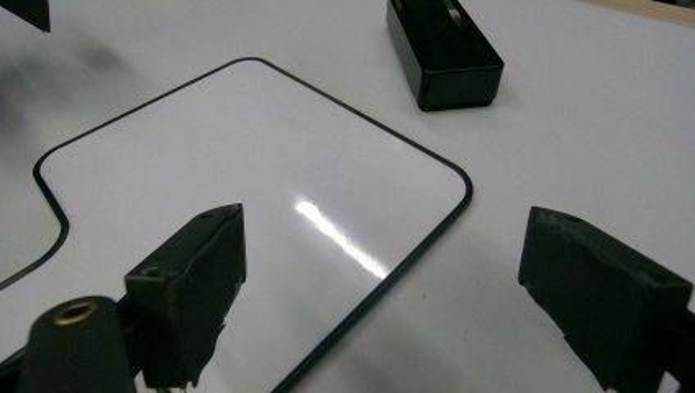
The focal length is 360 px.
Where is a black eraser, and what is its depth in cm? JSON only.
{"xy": [453, 61], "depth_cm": 21.0}
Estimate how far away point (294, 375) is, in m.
0.127
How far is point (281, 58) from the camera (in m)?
0.277
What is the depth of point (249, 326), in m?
0.139
